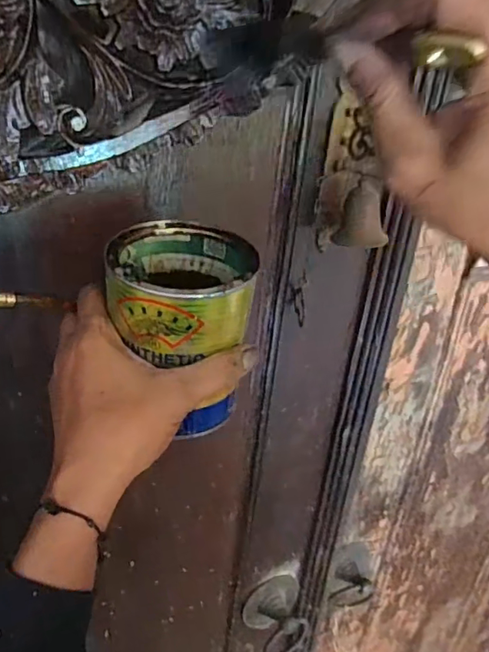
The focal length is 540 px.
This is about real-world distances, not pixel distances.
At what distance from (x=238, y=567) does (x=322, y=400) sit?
26.4cm

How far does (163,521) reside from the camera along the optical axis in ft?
2.05

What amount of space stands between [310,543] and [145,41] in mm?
672

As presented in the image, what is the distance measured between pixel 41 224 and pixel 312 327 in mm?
318

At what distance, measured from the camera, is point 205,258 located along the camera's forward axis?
403 mm

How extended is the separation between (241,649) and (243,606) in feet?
0.31

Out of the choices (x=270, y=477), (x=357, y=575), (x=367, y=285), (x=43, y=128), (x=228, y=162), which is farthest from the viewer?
(x=357, y=575)

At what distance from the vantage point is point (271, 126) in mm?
489

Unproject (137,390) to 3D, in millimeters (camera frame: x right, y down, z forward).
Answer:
(-64, 37, 306)

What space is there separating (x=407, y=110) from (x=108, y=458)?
228 millimetres

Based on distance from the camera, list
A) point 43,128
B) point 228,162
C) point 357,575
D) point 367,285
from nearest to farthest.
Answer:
point 43,128
point 228,162
point 367,285
point 357,575

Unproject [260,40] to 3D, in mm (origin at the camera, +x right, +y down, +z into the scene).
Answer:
(8, -177, 336)

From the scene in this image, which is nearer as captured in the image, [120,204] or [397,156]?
[397,156]

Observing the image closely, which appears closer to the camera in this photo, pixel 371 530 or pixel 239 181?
pixel 239 181

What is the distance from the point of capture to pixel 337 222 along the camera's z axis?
0.55 metres

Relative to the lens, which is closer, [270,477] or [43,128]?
[43,128]

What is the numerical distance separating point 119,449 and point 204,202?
0.27m

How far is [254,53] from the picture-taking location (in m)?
0.34

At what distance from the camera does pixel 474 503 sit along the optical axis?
984mm

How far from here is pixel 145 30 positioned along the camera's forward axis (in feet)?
1.01

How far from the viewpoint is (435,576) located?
3.353ft

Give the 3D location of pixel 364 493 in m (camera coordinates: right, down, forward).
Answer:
(0.173, 0.250, 0.823)

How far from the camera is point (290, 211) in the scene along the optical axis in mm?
540
